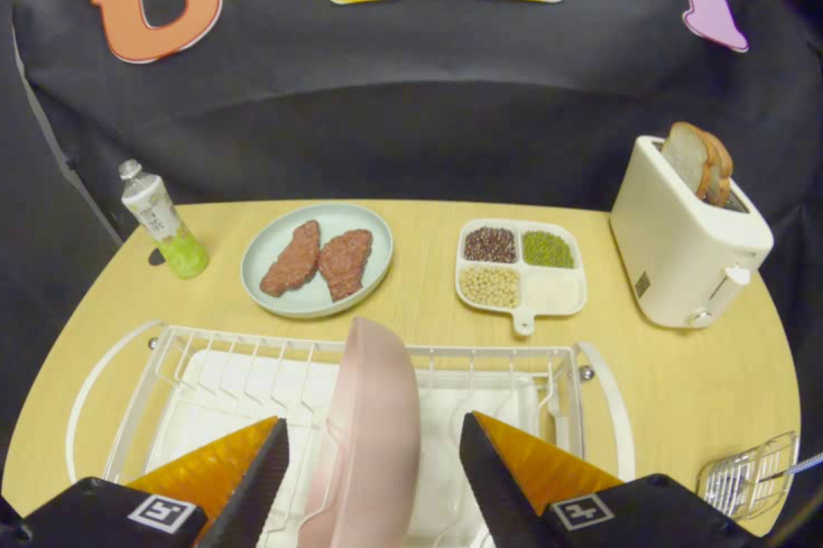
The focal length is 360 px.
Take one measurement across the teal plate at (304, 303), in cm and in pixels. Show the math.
Physical size: about 21.3 cm
Edges: (242, 277), (392, 244)
Apparent size = sqrt((392 - 242)^2 + (277 - 244)^2) = 154 px
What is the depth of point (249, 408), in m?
0.34
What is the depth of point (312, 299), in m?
0.44
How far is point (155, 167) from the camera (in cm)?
62.9
